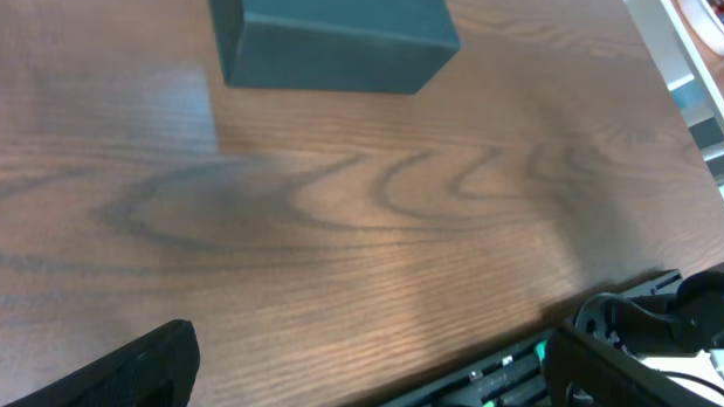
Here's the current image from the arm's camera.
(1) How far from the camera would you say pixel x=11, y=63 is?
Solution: Close to 0.256 meters.
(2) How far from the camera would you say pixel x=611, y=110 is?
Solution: Close to 0.640 meters.
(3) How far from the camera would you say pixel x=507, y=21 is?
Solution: Close to 0.575 meters.
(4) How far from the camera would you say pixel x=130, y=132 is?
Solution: Close to 0.277 meters.
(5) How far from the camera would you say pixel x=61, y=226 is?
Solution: Close to 0.240 meters.
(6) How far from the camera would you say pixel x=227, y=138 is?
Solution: Close to 0.309 meters.
